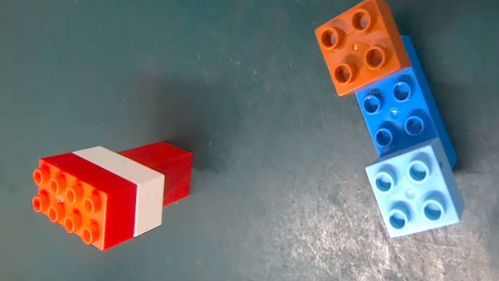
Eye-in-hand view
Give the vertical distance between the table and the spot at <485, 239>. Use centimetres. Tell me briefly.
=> It's 0.0 cm up.
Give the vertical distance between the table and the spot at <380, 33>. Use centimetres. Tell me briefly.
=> Its height is 3.9 cm.
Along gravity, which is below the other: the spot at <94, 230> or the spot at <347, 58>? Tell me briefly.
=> The spot at <347, 58> is lower.
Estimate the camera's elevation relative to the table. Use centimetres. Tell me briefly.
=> The camera is at 20.2 cm.
